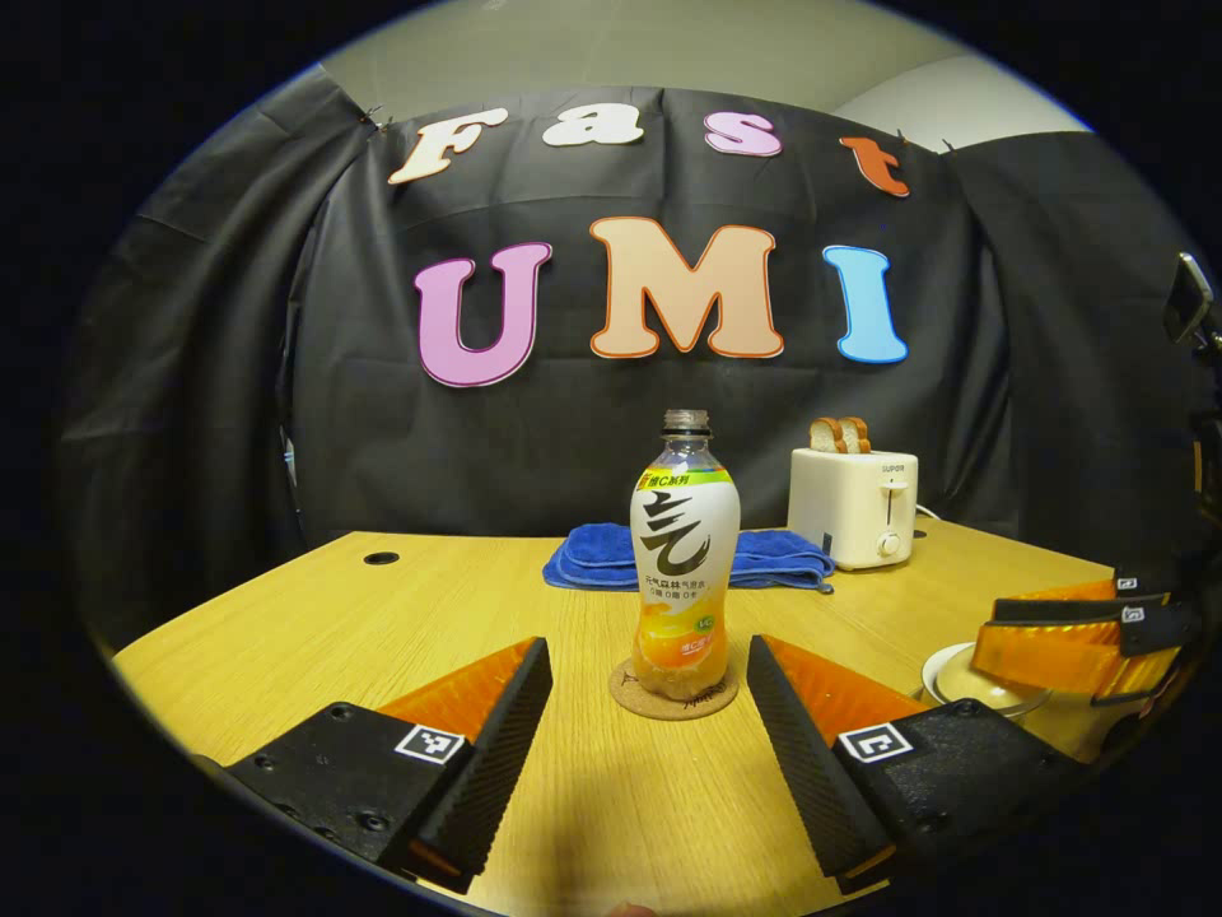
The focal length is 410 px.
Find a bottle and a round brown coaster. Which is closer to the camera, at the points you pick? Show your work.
Bottle: pixel (682, 504), depth ≈ 20.0 cm
Round brown coaster: pixel (632, 696), depth ≈ 22.8 cm
Comparison: 20.0 < 22.8
Closer to the camera: bottle
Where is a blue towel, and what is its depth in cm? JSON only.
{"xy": [779, 558], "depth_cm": 45.4}
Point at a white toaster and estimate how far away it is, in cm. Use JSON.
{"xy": [852, 492], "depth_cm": 44.7}
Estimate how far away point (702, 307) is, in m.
0.67
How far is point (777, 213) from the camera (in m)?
0.67
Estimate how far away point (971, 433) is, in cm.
72.8
